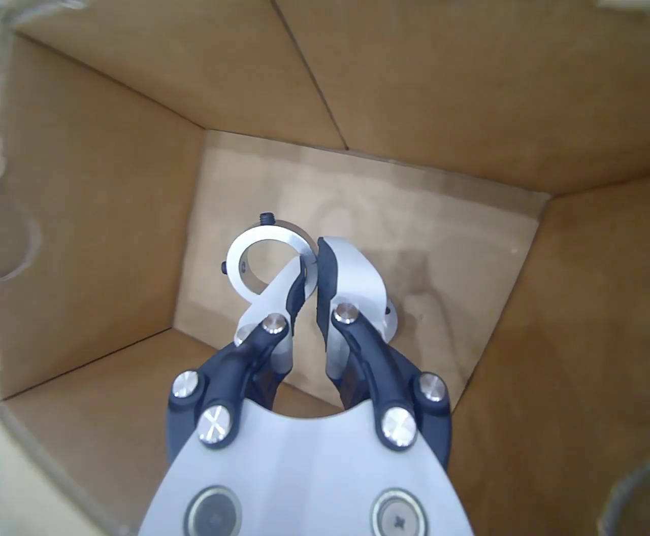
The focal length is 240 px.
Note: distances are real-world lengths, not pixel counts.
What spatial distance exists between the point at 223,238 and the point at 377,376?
0.210m

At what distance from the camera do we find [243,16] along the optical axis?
72 mm

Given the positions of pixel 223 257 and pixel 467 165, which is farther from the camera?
pixel 223 257

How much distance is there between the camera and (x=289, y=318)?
0.308 feet

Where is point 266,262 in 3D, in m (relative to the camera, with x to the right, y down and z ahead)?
(-0.045, 0.004, 0.227)

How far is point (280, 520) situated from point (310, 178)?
200mm

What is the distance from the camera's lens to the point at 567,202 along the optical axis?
0.134 meters

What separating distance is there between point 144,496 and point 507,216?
294 millimetres

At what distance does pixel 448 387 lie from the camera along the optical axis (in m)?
0.191

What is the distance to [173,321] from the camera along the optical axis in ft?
0.889

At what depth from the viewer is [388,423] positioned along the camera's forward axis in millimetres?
55

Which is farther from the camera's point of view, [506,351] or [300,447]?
[506,351]

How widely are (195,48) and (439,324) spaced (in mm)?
225

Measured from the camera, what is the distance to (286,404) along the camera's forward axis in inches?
8.42

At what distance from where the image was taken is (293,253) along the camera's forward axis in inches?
8.53

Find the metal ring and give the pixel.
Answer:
(271, 233)

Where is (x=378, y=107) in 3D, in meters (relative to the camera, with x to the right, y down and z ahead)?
(0.030, -0.071, 0.110)

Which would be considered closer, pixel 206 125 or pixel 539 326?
pixel 539 326
